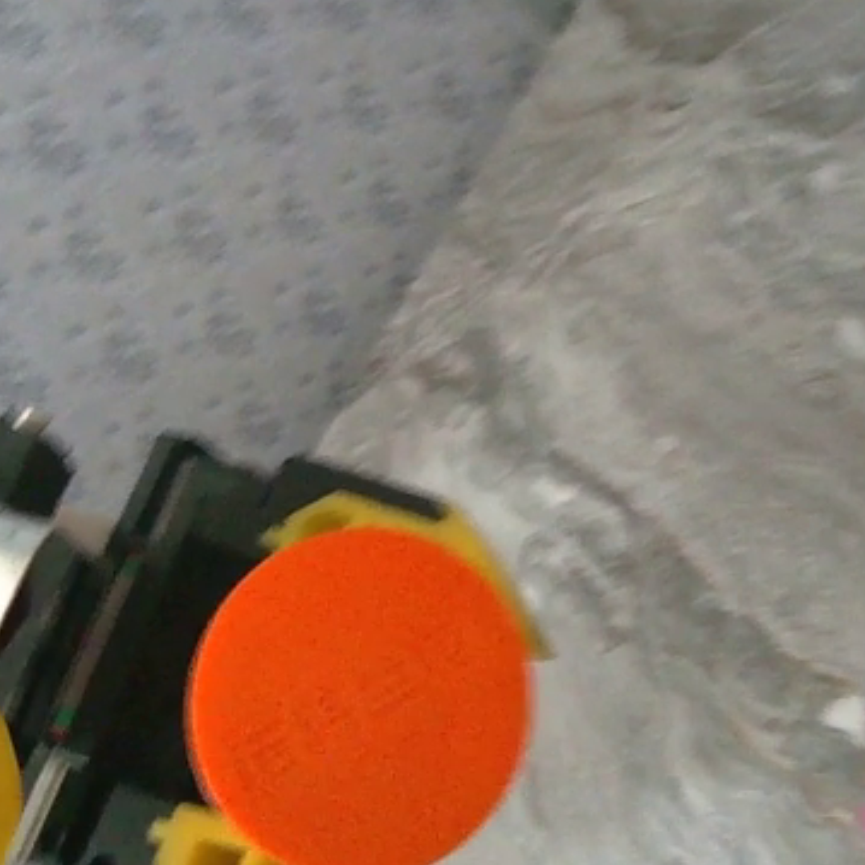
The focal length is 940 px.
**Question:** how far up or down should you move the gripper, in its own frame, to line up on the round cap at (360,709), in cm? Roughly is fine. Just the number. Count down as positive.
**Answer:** 3

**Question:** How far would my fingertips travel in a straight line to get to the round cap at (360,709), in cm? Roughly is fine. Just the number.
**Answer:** 5

